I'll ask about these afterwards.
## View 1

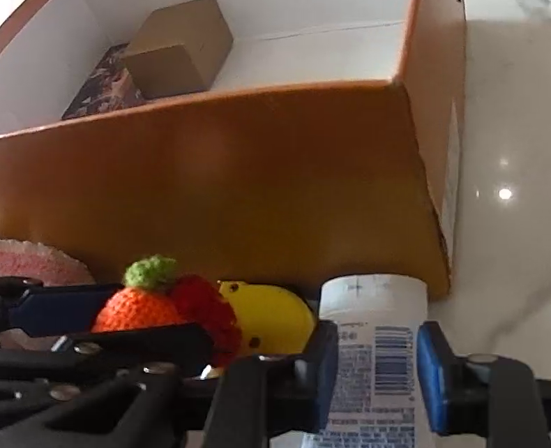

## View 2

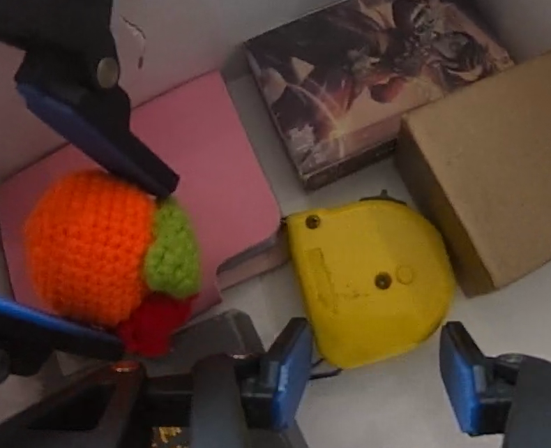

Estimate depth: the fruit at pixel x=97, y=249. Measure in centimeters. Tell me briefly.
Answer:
Close to 12.8cm.
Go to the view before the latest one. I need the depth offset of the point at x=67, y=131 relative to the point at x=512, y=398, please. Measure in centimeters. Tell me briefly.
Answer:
By about 9.9cm.
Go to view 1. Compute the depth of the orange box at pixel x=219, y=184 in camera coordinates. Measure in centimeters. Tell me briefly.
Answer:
Roughly 17.6cm.
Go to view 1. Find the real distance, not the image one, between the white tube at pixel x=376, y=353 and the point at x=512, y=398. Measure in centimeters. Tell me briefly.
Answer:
Straight line: 10.6cm.
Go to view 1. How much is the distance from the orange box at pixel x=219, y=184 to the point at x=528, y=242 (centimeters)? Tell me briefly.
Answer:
approx 13.4cm
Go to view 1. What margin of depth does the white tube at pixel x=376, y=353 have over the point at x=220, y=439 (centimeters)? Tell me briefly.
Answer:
The gap is 10.9cm.
